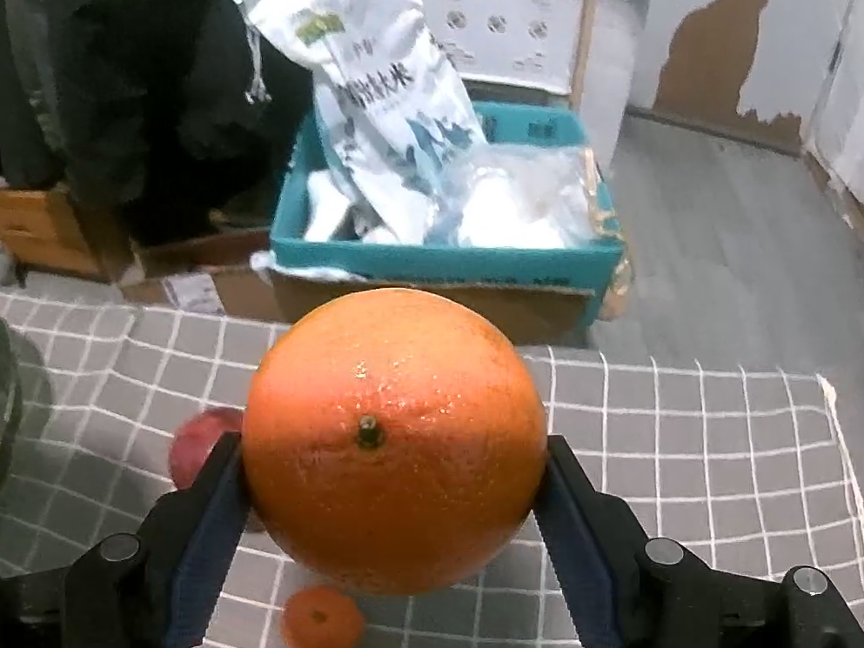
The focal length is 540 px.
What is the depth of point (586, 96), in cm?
99.3
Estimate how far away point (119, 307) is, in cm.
40.4
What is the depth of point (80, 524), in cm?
28.7
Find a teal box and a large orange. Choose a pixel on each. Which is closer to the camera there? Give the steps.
Teal box: pixel (586, 267), depth ≈ 50.6 cm
Large orange: pixel (392, 436), depth ≈ 8.8 cm
Compare the depths: 8.8 < 50.6
Closer to the camera: large orange
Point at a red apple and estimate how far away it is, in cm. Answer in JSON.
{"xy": [194, 439], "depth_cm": 28.3}
